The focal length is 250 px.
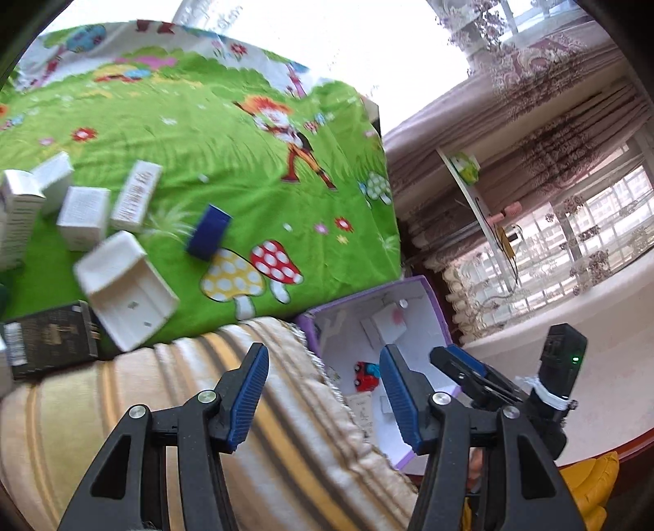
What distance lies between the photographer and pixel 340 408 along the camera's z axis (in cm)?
17.9

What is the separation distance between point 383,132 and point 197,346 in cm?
109.5

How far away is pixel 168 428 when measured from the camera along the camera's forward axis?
60 millimetres

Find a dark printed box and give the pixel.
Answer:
(49, 345)

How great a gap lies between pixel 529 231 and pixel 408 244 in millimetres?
894

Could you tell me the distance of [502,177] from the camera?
115.0cm

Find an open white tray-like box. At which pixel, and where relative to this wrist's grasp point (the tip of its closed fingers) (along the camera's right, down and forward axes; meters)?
[127,288], offset (-0.158, -0.030, 0.029)

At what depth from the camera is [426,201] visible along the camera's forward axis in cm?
156.1

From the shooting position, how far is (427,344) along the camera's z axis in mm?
474

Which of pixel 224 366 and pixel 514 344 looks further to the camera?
pixel 514 344

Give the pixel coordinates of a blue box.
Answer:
[209, 232]

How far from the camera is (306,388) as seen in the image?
0.169 metres

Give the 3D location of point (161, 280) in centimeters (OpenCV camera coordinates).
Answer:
(-13.0, -0.1, 17.4)

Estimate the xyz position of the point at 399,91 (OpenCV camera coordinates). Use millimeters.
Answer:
(293, -723, 719)

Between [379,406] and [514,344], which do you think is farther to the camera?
[514,344]

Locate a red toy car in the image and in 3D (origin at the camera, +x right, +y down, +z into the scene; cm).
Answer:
(366,376), at (7.3, 15.6, 39.6)

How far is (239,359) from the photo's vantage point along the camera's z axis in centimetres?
16.0

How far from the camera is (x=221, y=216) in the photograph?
22.3 cm

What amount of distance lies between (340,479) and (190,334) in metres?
0.162

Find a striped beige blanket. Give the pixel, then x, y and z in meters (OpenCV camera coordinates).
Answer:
(136, 381), at (-0.111, 0.059, 0.112)

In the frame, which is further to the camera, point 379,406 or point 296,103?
point 296,103

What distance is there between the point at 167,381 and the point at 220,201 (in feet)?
0.662
